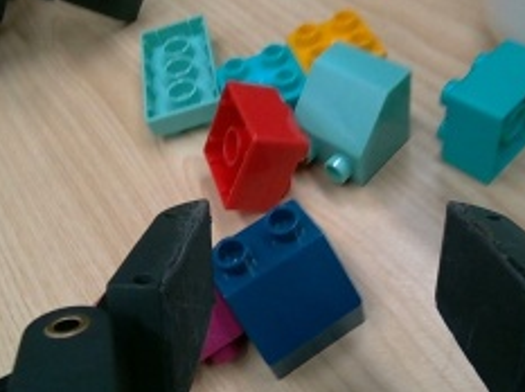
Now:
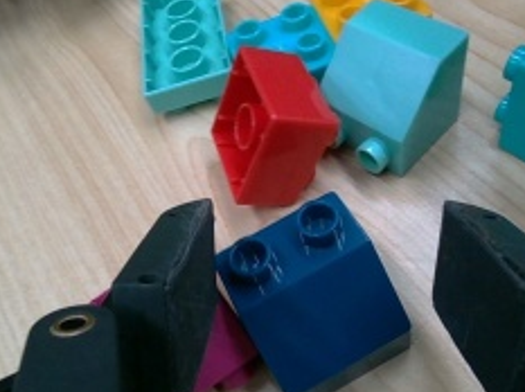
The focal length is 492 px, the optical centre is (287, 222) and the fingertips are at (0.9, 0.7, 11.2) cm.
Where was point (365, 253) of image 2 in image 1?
[320, 246]
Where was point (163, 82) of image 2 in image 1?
[161, 109]
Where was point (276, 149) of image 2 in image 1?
[257, 165]
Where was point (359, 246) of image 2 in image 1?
[314, 240]
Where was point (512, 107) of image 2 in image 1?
[449, 127]
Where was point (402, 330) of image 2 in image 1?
[355, 304]
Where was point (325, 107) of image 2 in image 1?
[298, 129]
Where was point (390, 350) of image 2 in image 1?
[349, 323]
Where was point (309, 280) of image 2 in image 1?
[278, 268]
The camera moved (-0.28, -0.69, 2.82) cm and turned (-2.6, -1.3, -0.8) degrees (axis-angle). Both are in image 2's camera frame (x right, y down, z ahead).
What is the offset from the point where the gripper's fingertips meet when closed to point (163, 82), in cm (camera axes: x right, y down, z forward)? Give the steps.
Match in image 1: (161, 109)
Lens distortion: small
Corrected for the turn = (161, 109) rotated by (2.6, 1.3, 0.8) degrees = (173, 84)
Parallax in x = 173 − 163 = 10 px
Pixels from centre = 173 − 287 = -114 px
Depth = (focal length × move right − pixels from centre × move ahead) / parallax = (492 × (-0.28) − (-114) × 2.82) / 10 = (-137.76 − (-321.48)) / 10 = 183.72 / 10 = 18.4 cm
Right of the camera = (x − centre x) × depth / focal length = (163 − 287) × 18.4 / 492 = -4.6 cm
Down from the camera = (y − centre y) × depth / focal length = (82 − 222) × 18.4 / 492 = -5.2 cm
From the fingertips = (right, down, depth) − fingertips = (-4.6, -5.2, 18.4) − (0.9, 0.7, 11.2) = (-5.5, -5.9, 7.2) cm
Between the fingers? no
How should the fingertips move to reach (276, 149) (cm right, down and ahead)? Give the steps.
Match in image 1: (257, 165)
Lens distortion: small
Corrected for the turn = (257, 165) rotated by (2.6, 1.3, 0.8) degrees = (269, 142)
Parallax in x = 269 − 276 = -7 px, too small to triangulate
Depth by eye ≈ 12.4 cm
Right of the camera = (x − centre x) × depth / focal length = (276 − 287) × 12.4 / 492 = -0.3 cm
Down from the camera = (y − centre y) × depth / focal length = (149 − 222) × 12.4 / 492 = -1.8 cm
From the fingertips = (right, down, depth) − fingertips = (-0.3, -1.8, 12.4) − (0.9, 0.7, 11.2) = (-1.2, -2.5, 1.2) cm
Between the fingers? no
